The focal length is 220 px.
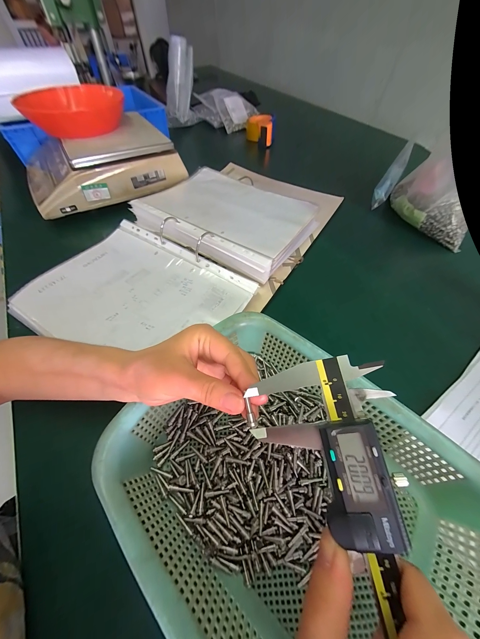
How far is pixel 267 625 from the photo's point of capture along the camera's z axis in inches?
6.97

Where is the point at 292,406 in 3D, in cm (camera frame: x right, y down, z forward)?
(6.0, 10.0, 25.7)

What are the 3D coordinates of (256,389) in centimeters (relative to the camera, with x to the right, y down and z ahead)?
(1.1, 4.7, 14.9)

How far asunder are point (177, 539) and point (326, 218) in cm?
57.7

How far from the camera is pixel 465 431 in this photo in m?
0.261

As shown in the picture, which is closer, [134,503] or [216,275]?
[134,503]

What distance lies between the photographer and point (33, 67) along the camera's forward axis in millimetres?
536

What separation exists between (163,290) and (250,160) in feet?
2.265

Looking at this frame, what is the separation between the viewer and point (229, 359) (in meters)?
0.167

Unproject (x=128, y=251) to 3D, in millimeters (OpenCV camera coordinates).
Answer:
(-200, -122, 400)

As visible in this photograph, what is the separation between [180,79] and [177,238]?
2.213ft

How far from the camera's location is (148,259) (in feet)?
1.277

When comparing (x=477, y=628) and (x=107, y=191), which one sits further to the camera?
(x=107, y=191)

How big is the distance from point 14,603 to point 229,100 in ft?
3.753

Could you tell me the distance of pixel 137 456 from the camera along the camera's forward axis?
0.210m

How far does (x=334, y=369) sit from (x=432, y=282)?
0.477m

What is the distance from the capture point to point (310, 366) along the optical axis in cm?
14.2

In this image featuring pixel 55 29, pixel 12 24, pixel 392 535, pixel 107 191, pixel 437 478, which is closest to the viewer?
pixel 392 535

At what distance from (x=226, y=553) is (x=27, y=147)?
0.822 metres

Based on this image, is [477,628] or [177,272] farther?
[177,272]

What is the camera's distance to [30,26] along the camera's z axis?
1.405 meters

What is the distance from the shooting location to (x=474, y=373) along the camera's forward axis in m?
0.298

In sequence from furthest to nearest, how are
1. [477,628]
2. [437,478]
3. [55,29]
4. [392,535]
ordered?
1. [55,29]
2. [437,478]
3. [477,628]
4. [392,535]
